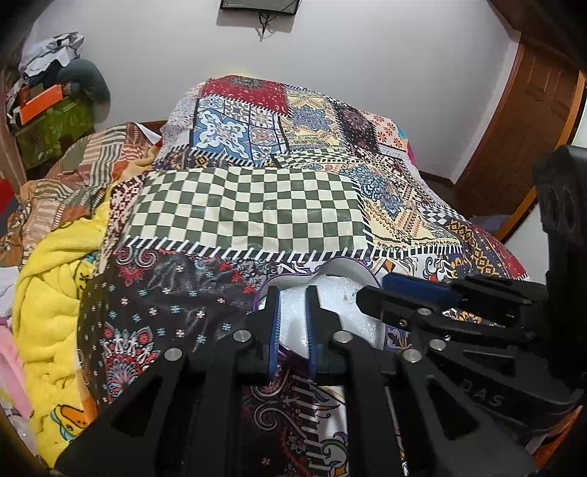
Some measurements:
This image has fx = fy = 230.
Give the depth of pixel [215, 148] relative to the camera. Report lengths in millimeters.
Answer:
about 370 mm
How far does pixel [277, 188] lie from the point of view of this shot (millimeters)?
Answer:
about 243 mm
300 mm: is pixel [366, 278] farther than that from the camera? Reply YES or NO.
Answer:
NO
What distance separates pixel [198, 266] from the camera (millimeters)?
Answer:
about 176 mm
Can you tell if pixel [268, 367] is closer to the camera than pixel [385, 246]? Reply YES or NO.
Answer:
YES
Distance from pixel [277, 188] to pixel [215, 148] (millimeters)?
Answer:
about 207 mm
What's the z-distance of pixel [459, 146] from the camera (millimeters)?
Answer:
about 1594 mm
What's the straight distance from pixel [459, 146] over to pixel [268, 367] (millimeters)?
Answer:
about 2364 mm
